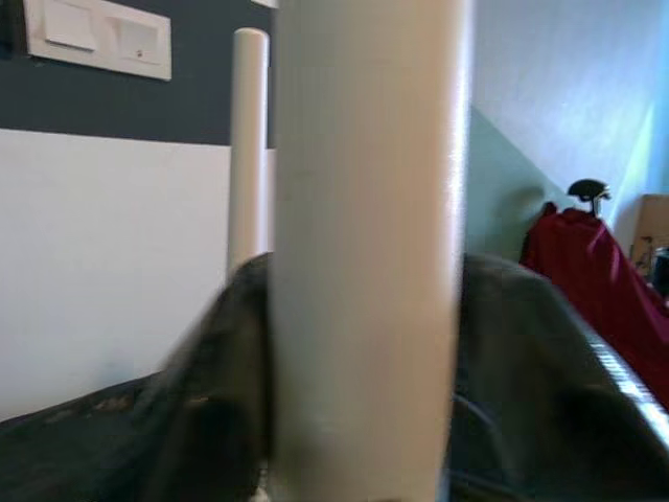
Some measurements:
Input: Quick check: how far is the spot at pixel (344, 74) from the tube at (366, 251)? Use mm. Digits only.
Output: 28
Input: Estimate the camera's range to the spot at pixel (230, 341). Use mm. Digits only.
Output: 64
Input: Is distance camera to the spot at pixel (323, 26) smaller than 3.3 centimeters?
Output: No.
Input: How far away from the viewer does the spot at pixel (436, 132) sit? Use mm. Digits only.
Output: 68
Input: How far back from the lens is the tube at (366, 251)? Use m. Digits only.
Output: 0.068
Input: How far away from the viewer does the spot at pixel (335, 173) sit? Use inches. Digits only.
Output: 2.6
